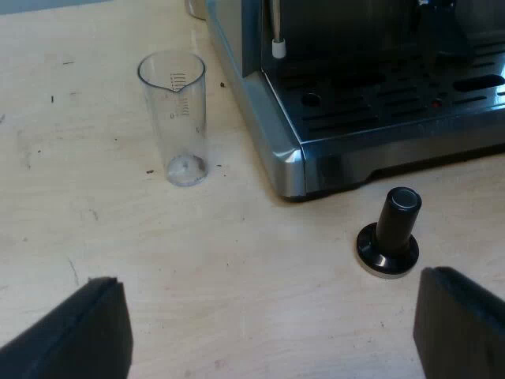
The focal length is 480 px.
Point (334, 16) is 4.0in above the table.
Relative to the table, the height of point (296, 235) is 0.0in.
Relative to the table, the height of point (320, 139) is 2.2in.
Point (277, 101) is 2.1in above the table.
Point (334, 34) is 3.3in above the table.
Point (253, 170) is 0.0in above the table.
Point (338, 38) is 3.1in above the table.
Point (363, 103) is 2.2in above the table.
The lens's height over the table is 12.9in.
